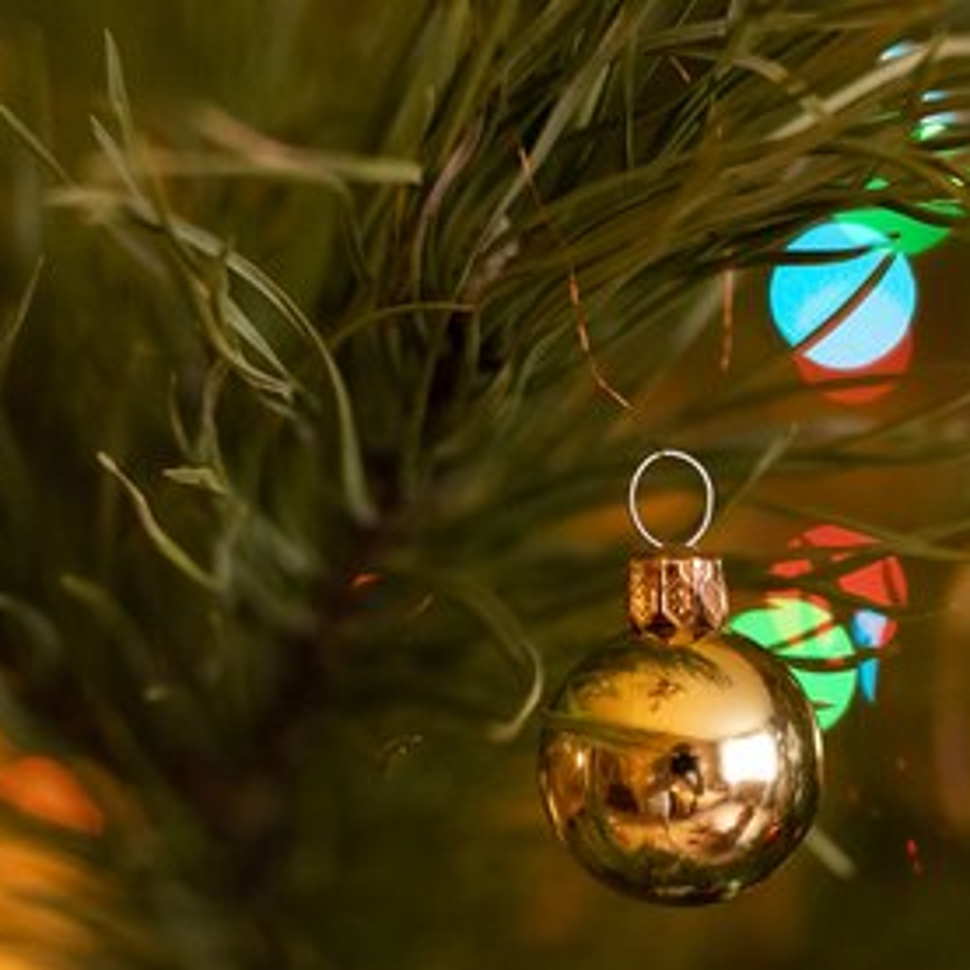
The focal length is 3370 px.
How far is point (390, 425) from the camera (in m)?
0.287
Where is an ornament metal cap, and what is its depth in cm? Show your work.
Pixel: (677, 569)
Edges: (667, 453), (681, 642)
Apparent size = √((681 − 667)² + (642 − 453)²) = 190 px
Physical size ≈ 1.7 cm
Depth = focal length × physical size ÷ apparent size = 3370 × 1.7 ÷ 190 = 30.2 cm
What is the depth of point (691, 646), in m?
0.296
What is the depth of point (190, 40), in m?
0.323
